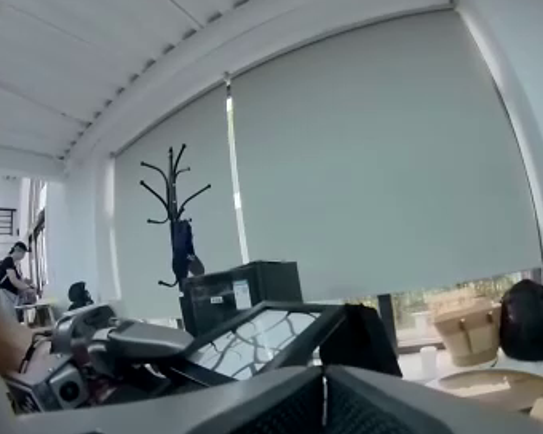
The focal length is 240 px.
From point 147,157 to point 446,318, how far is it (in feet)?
8.525

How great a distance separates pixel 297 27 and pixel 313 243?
4.779 feet

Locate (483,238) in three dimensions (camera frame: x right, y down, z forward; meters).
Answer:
(1.014, 0.083, 0.881)

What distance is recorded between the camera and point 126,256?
226.2 centimetres

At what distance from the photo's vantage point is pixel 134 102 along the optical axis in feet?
6.884

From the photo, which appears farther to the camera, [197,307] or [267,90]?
[267,90]

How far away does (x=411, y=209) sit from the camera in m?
1.081

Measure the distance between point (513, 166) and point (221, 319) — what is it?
5.069 feet

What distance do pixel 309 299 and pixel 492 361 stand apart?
1.013m

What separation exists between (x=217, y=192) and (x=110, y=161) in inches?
69.19

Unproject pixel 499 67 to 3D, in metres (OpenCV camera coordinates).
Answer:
(1.144, -0.863, 0.832)

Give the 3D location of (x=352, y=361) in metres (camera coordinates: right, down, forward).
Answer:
(0.339, 0.650, 0.919)

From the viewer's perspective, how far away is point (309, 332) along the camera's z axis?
0.645ft

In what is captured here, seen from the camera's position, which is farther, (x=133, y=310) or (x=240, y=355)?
(x=133, y=310)

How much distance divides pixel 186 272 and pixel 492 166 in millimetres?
1601

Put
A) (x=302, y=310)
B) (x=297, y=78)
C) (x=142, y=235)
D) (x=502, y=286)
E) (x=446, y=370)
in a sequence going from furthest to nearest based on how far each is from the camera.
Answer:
1. (x=142, y=235)
2. (x=297, y=78)
3. (x=502, y=286)
4. (x=446, y=370)
5. (x=302, y=310)

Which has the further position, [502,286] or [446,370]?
[502,286]

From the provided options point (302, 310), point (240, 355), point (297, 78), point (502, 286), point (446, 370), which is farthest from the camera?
point (297, 78)

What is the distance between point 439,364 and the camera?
842 mm

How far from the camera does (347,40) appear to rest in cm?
137.7

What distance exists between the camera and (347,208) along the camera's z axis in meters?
1.251

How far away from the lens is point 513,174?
2.717 feet

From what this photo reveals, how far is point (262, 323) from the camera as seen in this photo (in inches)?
9.12
